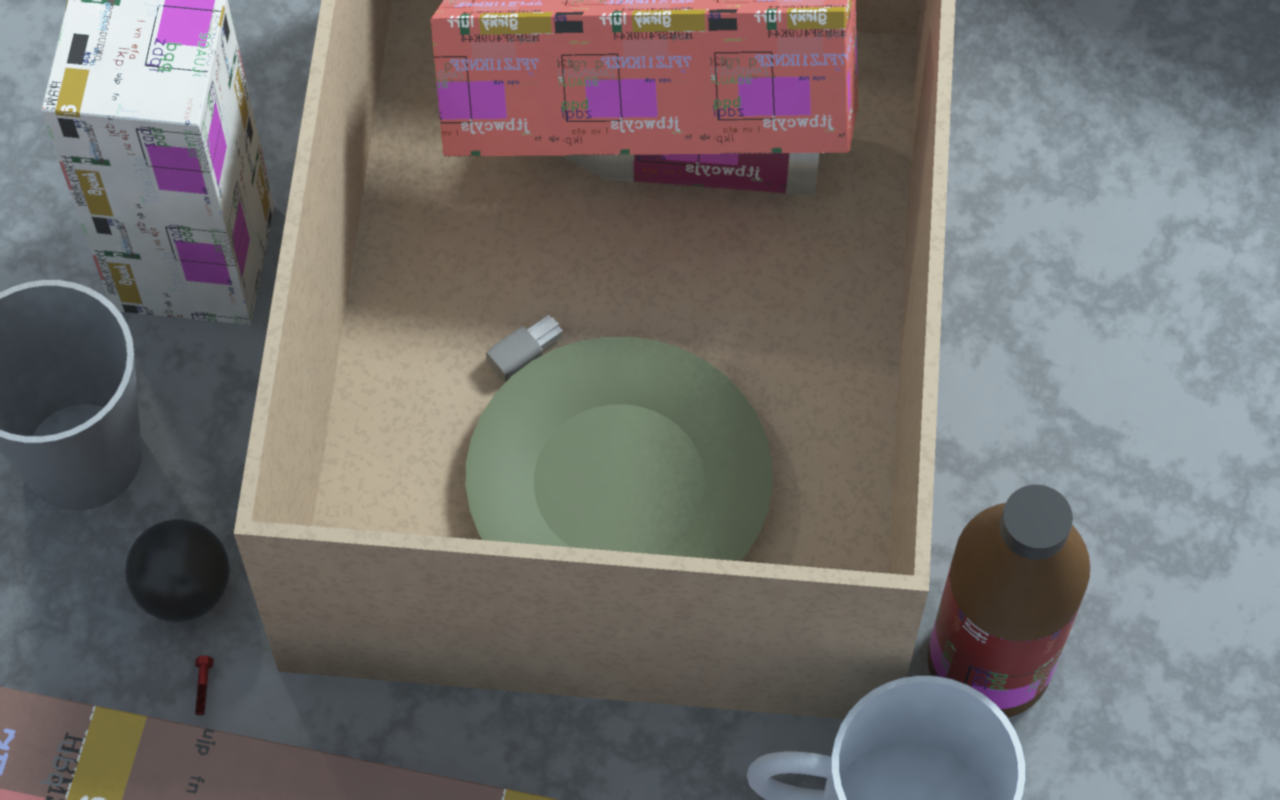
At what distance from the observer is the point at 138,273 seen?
54.90 inches

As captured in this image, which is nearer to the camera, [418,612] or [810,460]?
[418,612]

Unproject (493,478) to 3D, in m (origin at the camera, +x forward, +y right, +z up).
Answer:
(1.380, -0.073, -0.039)

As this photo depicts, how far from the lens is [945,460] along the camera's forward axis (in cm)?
140.2

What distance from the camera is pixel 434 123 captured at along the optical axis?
1484 millimetres

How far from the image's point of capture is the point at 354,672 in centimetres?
134.2

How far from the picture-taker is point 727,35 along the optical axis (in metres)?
1.329

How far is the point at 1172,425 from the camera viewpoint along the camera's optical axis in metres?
1.411

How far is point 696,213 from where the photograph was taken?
4.791ft

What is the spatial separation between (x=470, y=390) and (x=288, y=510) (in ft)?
0.489

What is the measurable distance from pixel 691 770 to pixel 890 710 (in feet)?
0.350

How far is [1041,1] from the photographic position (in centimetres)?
152.3

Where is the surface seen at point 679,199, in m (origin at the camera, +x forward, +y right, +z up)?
(1.464, 0.021, 0.106)

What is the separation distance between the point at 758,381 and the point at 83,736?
0.383 m

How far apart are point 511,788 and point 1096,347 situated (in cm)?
38.0

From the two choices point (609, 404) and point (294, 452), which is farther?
point (609, 404)

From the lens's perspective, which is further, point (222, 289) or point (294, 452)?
point (222, 289)

